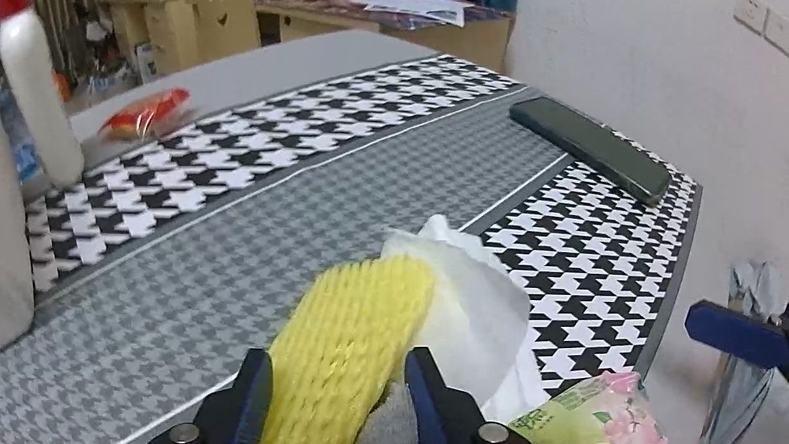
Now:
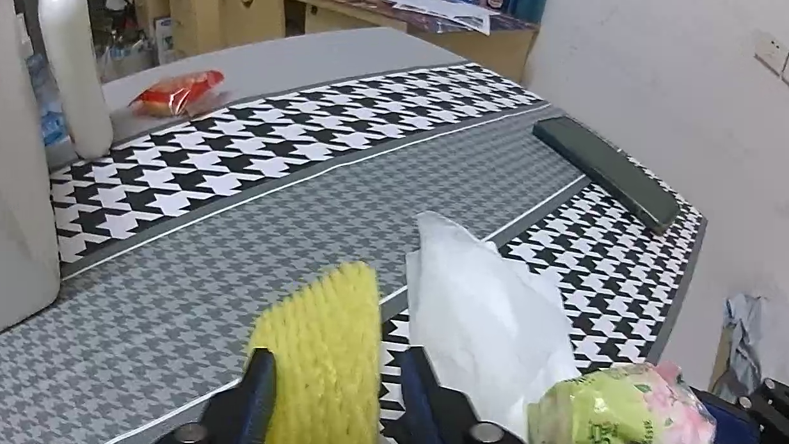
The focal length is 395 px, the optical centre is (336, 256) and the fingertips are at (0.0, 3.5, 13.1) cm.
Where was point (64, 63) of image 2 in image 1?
[27, 96]
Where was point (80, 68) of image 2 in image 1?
[43, 99]
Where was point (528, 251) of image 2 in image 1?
[509, 237]
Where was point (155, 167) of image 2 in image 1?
[123, 189]
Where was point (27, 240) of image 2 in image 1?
out of view
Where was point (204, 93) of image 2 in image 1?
[170, 112]
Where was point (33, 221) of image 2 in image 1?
[0, 253]
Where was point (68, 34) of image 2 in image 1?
[28, 67]
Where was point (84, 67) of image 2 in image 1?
[47, 98]
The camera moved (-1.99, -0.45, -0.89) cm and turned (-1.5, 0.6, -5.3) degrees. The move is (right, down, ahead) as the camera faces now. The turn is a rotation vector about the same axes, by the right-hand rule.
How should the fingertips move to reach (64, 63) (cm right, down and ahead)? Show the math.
In image 1: (27, 96)
Lens distortion: too large to triangulate
Estimated depth: about 20.0 cm
Right of the camera: about -18.9 cm
Down from the camera: about -13.3 cm
From the fingertips = (right, down, depth) - fingertips = (-18.9, -13.3, 20.0) - (0.0, 3.5, 13.1) = (-18.9, -16.8, 6.9) cm
Is that point where the fingertips would close? no
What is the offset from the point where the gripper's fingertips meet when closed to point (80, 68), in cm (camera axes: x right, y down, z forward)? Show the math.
In image 1: (43, 99)
Lens distortion: too large to triangulate
Estimated depth: about 21.1 cm
Right of the camera: about -18.0 cm
Down from the camera: about -13.2 cm
From the fingertips = (right, down, depth) - fingertips = (-18.0, -13.2, 21.1) - (0.0, 3.5, 13.1) = (-18.0, -16.7, 8.0) cm
Is that point where the fingertips would close? no
